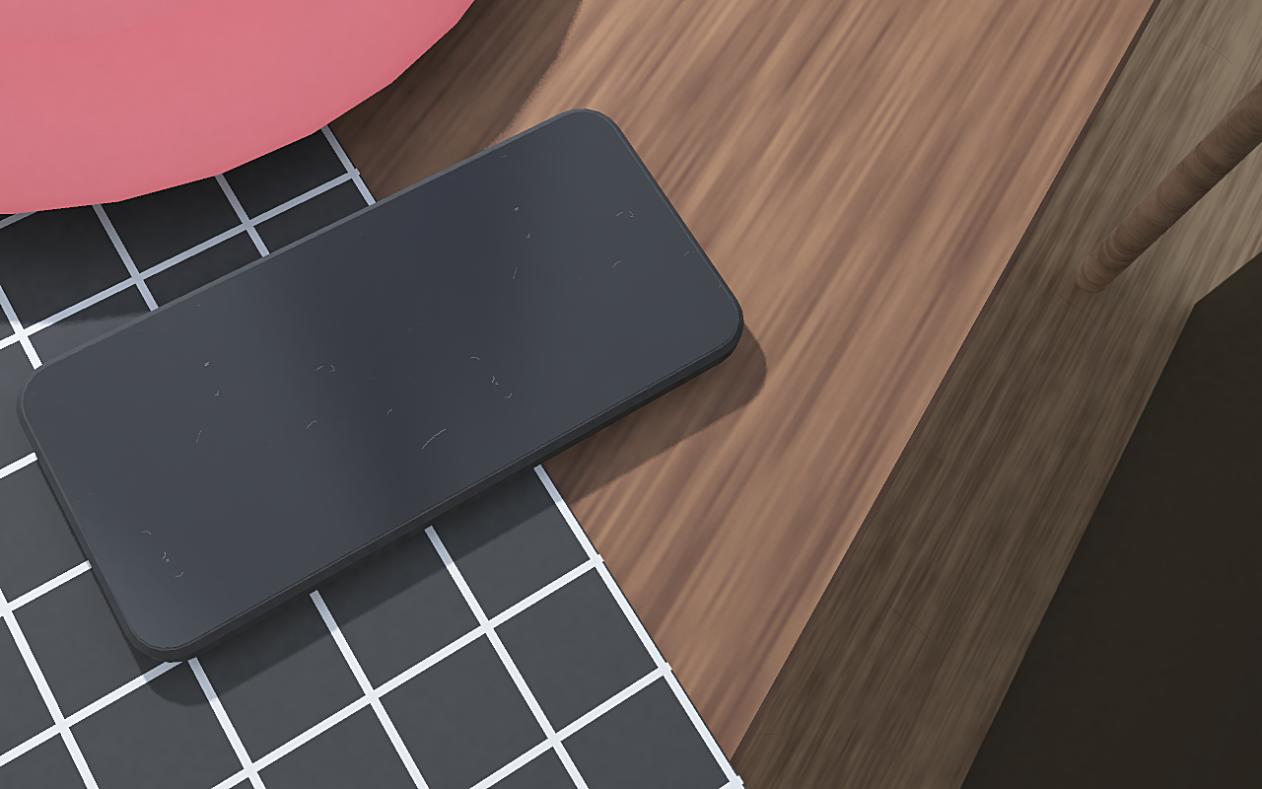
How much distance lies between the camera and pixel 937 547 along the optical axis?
3.082 feet

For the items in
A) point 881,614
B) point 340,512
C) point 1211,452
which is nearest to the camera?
point 340,512

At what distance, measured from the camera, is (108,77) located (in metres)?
0.293

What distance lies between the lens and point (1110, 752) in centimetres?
67.5

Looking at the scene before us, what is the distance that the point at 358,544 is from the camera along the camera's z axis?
263 mm

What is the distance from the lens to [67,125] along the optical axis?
0.933 ft

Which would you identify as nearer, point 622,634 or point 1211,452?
point 622,634

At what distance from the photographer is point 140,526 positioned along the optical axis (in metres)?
0.260

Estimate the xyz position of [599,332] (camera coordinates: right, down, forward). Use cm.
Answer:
(-0.7, -1.4, 28.4)

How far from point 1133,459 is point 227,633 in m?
0.825

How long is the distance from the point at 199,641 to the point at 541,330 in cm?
9.7

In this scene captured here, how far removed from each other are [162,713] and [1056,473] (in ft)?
2.714

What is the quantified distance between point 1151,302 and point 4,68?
927 millimetres

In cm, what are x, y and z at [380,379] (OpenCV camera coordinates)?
(-5.5, -0.3, 27.6)

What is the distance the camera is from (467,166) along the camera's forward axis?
295 millimetres

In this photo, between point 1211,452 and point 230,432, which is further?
point 1211,452

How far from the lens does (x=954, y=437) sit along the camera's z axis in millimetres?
970
